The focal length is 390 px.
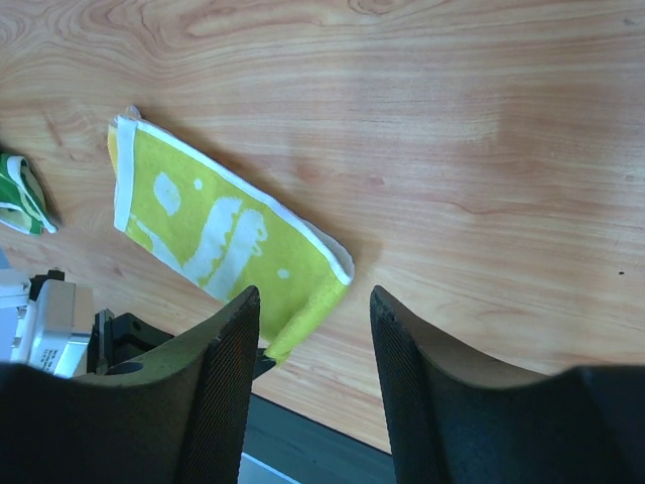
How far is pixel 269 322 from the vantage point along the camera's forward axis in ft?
1.093

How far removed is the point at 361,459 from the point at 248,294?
322mm

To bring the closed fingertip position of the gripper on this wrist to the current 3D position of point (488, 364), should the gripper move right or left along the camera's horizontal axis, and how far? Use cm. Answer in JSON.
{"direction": "right", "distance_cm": 3.4}

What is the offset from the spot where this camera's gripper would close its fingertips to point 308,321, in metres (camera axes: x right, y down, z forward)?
(-0.006, 0.039, 0.139)

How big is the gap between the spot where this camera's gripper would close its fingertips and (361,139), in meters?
0.120

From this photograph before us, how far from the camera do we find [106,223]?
43.8 cm

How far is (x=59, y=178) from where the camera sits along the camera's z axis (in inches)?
17.62

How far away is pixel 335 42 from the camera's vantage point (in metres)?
0.217

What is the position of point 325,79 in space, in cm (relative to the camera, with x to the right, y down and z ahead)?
(0.4, -9.5, 23.0)

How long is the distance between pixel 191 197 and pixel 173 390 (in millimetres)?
278

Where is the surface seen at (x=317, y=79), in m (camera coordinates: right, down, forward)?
(0.000, -0.096, 0.232)

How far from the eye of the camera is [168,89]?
0.298 metres

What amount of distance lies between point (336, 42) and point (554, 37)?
107 millimetres

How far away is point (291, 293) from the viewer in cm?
30.8

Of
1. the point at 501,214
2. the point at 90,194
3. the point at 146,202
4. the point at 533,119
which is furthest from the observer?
the point at 90,194

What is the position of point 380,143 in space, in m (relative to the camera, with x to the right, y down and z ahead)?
(0.037, -0.057, 0.230)

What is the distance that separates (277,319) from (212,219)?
0.323 feet

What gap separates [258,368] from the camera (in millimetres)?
309

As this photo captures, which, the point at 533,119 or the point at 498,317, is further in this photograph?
the point at 498,317

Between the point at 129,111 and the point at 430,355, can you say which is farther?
the point at 129,111

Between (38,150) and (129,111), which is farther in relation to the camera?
(38,150)

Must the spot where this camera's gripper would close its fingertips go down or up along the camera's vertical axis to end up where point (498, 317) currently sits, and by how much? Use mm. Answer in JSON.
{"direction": "down", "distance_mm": 27}

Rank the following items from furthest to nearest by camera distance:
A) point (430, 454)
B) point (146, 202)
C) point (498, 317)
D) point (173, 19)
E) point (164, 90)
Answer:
point (146, 202) → point (164, 90) → point (173, 19) → point (498, 317) → point (430, 454)

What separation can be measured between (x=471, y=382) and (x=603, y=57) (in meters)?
0.173

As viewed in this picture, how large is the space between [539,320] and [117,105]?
0.363 meters

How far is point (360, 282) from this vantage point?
0.284 m

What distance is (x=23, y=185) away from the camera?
45.2cm
